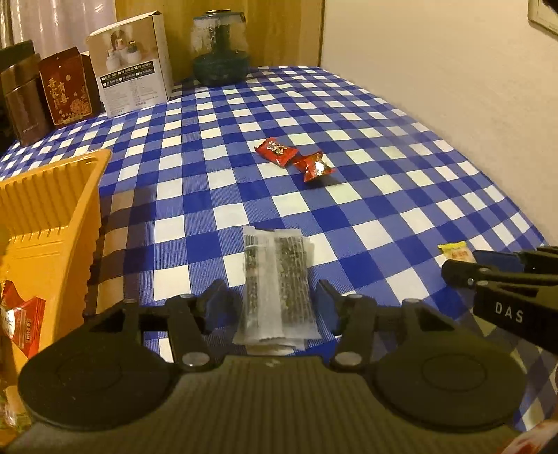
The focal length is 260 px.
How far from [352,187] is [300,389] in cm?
22.8

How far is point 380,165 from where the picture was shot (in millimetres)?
283

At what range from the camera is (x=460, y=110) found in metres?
0.295

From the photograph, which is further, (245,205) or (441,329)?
(245,205)

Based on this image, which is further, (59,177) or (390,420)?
(59,177)

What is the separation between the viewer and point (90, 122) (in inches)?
16.10

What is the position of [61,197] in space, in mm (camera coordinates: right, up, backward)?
(-215, 24, -202)

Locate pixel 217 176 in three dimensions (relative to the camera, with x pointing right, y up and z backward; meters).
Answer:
(-0.057, 0.046, -0.264)

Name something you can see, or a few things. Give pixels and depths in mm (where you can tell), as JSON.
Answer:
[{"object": "red pack", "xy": [24, 314]}, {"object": "tabletop", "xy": [384, 175], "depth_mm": 269}, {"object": "clear seaweed packets", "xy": [276, 290]}]

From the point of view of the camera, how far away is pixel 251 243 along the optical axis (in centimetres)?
16.9

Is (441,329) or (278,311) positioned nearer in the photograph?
(441,329)

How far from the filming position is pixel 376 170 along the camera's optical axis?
274 millimetres

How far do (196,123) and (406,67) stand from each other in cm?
38.0

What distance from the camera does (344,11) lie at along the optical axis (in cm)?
44.7

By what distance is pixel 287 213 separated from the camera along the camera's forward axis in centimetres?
22.7

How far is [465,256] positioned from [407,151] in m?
0.179

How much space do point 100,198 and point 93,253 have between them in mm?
84

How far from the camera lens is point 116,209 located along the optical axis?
0.764 feet
